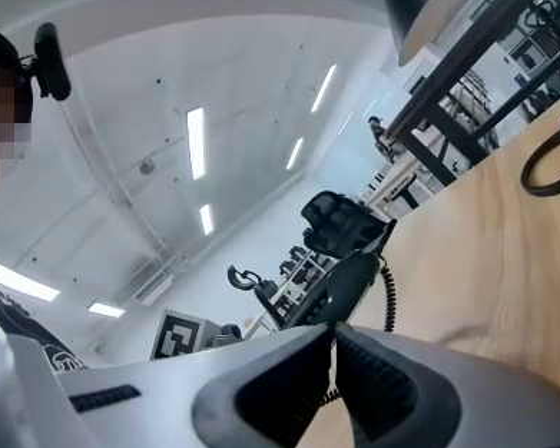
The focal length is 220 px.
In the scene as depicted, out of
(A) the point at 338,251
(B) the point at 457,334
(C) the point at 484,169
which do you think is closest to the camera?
(B) the point at 457,334

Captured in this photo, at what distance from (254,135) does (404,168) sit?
12.367 ft

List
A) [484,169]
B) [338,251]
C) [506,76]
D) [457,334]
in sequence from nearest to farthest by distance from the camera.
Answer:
[457,334] < [484,169] < [338,251] < [506,76]

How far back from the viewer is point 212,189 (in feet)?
15.78

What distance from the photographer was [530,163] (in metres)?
0.19

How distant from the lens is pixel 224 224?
5.59 meters

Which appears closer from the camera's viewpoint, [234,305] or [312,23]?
[312,23]

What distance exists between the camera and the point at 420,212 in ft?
1.80

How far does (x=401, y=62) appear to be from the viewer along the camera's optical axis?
22.4 centimetres

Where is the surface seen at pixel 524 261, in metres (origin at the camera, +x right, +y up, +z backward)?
(0.262, -0.046, -0.140)

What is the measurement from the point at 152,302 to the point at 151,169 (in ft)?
11.94

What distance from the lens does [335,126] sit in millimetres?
5161

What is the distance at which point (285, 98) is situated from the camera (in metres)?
4.31

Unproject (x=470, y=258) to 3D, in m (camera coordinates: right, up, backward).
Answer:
(0.273, -0.054, -0.236)

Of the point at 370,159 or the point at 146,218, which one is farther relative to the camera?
the point at 370,159

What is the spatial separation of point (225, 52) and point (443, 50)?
15.292 feet

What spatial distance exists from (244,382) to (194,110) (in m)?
2.65

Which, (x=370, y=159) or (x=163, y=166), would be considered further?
(x=370, y=159)

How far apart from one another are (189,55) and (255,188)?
3.67 metres

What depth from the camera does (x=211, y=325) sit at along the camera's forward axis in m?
0.23

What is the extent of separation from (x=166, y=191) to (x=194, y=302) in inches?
96.57

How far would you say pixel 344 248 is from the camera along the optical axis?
1.25 meters

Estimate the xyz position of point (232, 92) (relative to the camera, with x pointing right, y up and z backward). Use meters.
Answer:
(-0.866, 2.148, -3.325)
